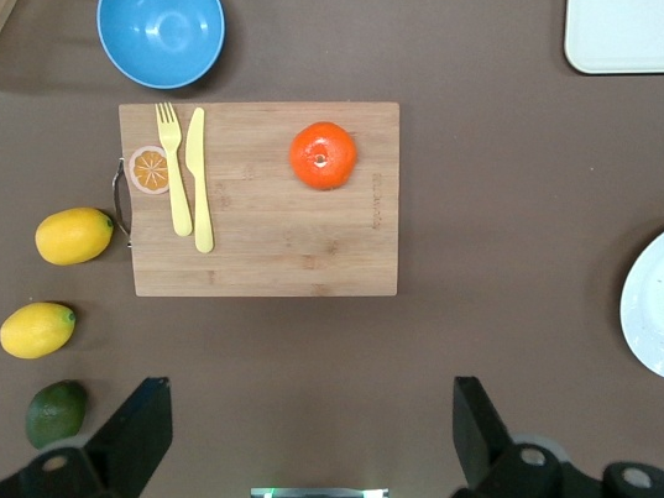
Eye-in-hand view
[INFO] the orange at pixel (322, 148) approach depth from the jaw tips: 359 mm
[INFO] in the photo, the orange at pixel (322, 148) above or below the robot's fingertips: above
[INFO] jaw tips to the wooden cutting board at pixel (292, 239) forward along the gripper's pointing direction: 422 mm
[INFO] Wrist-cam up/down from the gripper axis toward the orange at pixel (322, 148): up
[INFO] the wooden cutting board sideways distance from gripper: left 53 mm
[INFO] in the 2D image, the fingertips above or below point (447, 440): above
